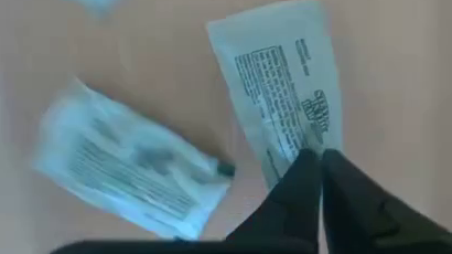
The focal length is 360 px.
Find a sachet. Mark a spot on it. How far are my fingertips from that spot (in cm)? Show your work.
Where the fingertips would meet: at (313, 173), depth ~ 10.9 cm
Sachet: at (296, 138), depth ~ 11.4 cm
Forward = object depth - fingertip depth = 11.4 - 10.9 = 0.5 cm
Right of the fingertips ~ -0.5 cm
Down from the fingertips ~ -1.0 cm
Total distance = sqrt(forward**2 + right**2 + down**2) = sqrt(0.5**2 + (-0.5)**2 + (-1.0)**2) = 1.2 cm
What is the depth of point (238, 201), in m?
0.118
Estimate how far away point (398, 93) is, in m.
0.119
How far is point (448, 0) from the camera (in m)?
0.116
